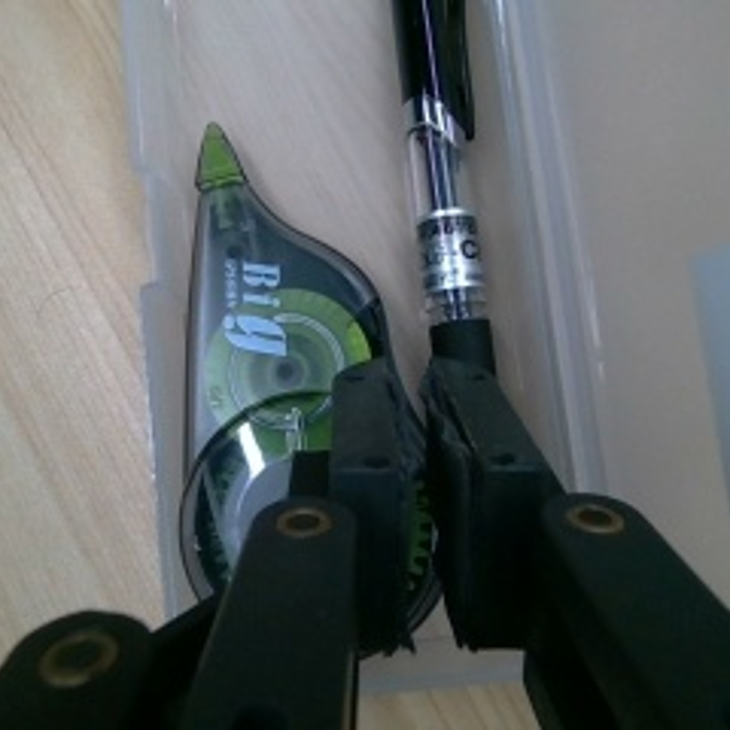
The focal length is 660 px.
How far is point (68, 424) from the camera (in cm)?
13.6
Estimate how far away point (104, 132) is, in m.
0.142
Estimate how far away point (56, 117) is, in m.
0.142
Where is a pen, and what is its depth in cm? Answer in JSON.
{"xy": [430, 53], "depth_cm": 13.2}
